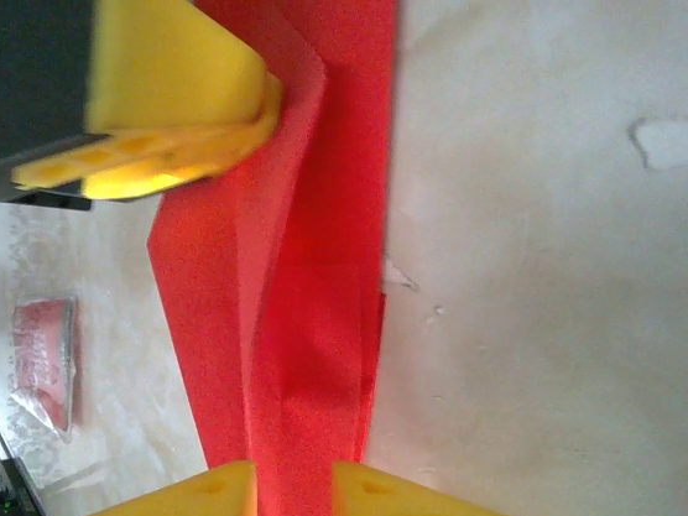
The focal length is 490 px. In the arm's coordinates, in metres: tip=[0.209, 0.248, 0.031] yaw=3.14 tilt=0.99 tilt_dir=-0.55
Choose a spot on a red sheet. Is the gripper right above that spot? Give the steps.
Red sheet: pixel (265, 250)
Spot straight below the gripper: (377, 462)
Error right in the image ~ -0.033 m
Error up in the image ~ 0.049 m
Image right, in the arm's axes = (cos(yaw), sin(yaw)) = (cos(3.14), sin(3.14)) = (-1.000, 0.002)
Image up, in the arm's axes = (-sin(yaw), cos(yaw)) = (-0.002, -1.000)
Move = error right * image right + error up * image up = -0.033 * (-1.000, 0.002) + 0.049 * (-0.002, -1.000) = (0.033, -0.049) m
New position = tip + move = (0.209, 0.248) + (0.033, -0.049) = (0.242, 0.199) m
Length of the move = sqrt(0.033**2 + (-0.049)**2) = 0.059 m
Lined up (within 0.02 m)? 0.059 >= 0.02, so no
